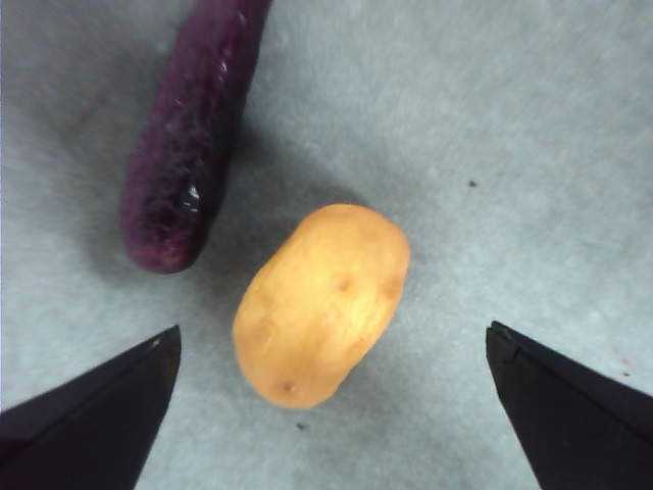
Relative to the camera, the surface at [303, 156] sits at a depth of 23.7 centimeters.
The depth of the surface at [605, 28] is 22.4 centimeters.
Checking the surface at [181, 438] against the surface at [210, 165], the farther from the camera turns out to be the surface at [181, 438].
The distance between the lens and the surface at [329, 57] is 23.5 centimeters.
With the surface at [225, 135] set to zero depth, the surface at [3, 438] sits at -14.1 centimeters.
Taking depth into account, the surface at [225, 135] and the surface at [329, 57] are 6.8 centimeters apart.
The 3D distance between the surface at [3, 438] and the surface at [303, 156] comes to 18.3 centimeters.
